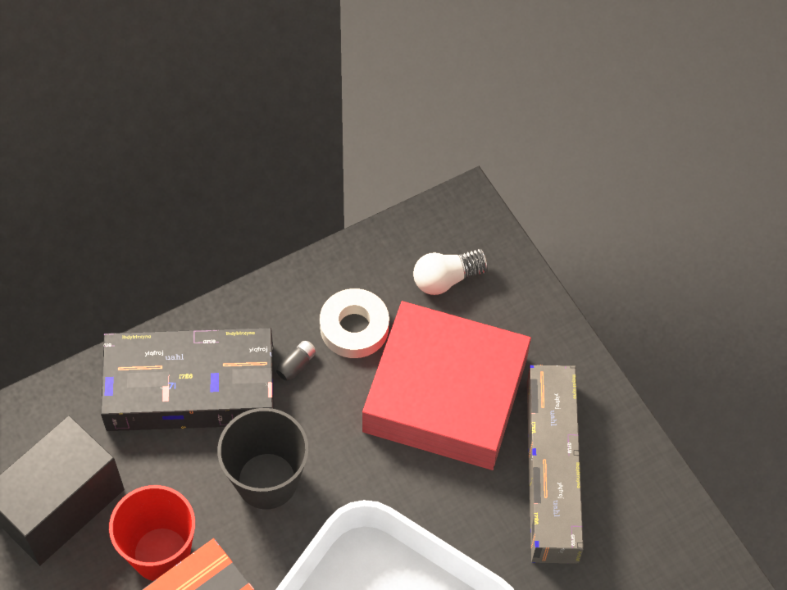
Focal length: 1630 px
Pick the farther one: the spot at <453, 484> or the spot at <202, 79>.
1: the spot at <453, 484> 2: the spot at <202, 79>
2
Pick the farther one: the spot at <778, 220> or the box seen at <185, 378>.
1: the box seen at <185, 378> 2: the spot at <778, 220>
2
Pick the farther one: the spot at <368, 261> or the spot at <2, 378>.
1: the spot at <368, 261> 2: the spot at <2, 378>
2
Range to the cup seen at <152, 529>?
1: 1.5 m 2: 0.8 m
1
What distance separates the spot at <486, 584> from the camera?
1: 1.5 m 2: 6.2 m 3: 3.0 m
1
how far away is the spot at <352, 334> from the camera in this shot
1: 1.0 m 2: 1.6 m 3: 4.5 m 4: 2.7 m
2
